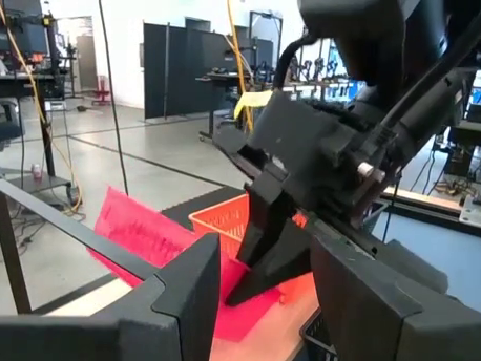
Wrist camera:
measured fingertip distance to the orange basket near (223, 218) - 33 cm
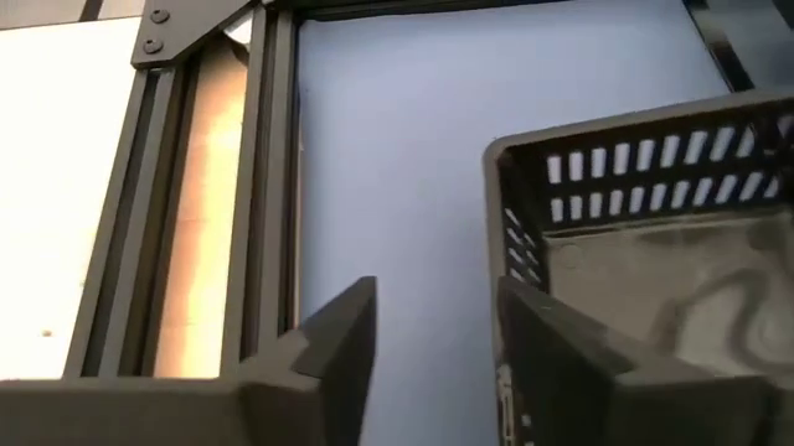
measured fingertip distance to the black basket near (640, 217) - 10 cm
